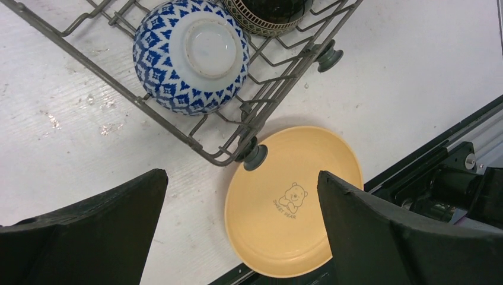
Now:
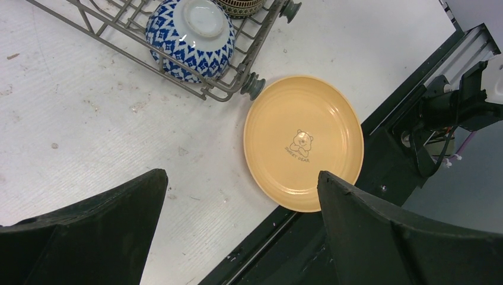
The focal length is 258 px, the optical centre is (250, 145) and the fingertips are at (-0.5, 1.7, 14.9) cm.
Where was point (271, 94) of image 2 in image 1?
[275, 140]
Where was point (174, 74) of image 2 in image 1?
[160, 102]
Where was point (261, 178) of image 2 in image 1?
[235, 232]
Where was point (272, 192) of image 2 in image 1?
[242, 249]
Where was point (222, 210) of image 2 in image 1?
[186, 256]
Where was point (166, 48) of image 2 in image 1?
[153, 77]
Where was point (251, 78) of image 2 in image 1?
[252, 145]
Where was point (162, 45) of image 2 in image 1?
[149, 71]
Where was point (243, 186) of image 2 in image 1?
[215, 234]
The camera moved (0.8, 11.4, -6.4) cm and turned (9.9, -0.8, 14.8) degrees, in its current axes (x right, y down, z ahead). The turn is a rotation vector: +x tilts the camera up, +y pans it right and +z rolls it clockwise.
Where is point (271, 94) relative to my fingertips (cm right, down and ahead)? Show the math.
Match in image 1: (275, 140)
Lens distortion: small
Without the rotation = (275, 140) rotated by (-9.9, 0.8, -14.8) degrees = (283, 178)
Disparity in y = 178 - 94 = 84 px
Pixels from centre = 178 - 145 = 33 px
Depth = (focal length · move down - pixels from centre · move ahead) / disparity = (258 · 11.4 - 33 · (-6.4)) / 84 = (2941.2 - (-211.2)) / 84 = 3152.4 / 84 = 37.5 cm
Right of the camera ≈ 3.2 cm
Down from the camera ≈ -7.5 cm
From the fingertips = (right, down, depth) - fingertips = (3.2, -7.5, 37.5) - (-0.5, 1.7, 14.9) = (3.7, -9.2, 22.6) cm
Would the fingertips close on that exact spot? no
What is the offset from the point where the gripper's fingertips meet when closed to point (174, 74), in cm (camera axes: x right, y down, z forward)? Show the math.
Match in image 1: (160, 102)
Lens distortion: small
Without the rotation = (160, 102) rotated by (-9.9, 0.8, -14.8) degrees = (162, 170)
Disparity in y = 170 - 74 = 96 px
Pixels from centre = 170 - 145 = 25 px
Depth = (focal length · move down - pixels from centre · move ahead) / disparity = (258 · 11.4 - 25 · (-6.4)) / 96 = (2941.2 - (-160)) / 96 = 3101.2 / 96 = 32.3 cm
Right of the camera = (x - centre x) · depth / focal length = (174 - 250) · 32.3 / 258 = -9.5 cm
Down from the camera = (y - centre y) · depth / focal length = (74 - 145) · 32.3 / 258 = -8.9 cm
From the fingertips = (right, down, depth) - fingertips = (-9.5, -8.9, 32.3) - (-0.5, 1.7, 14.9) = (-9.0, -10.6, 17.4) cm
Would the fingertips close on that exact spot? no
